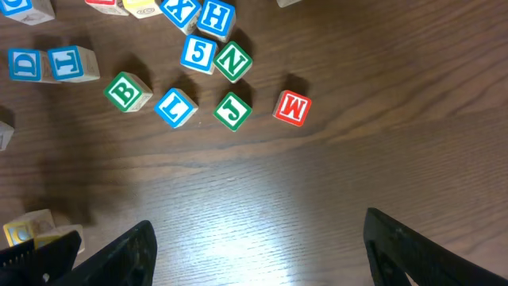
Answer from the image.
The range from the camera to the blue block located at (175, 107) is 10.3 inches.
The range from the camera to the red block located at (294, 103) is 10.3 inches.
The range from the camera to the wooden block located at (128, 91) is 10.2 inches.
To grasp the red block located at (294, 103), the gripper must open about 1.3 inches.
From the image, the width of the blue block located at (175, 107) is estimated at 1.3 inches.
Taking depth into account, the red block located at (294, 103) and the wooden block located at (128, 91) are 6.6 inches apart.
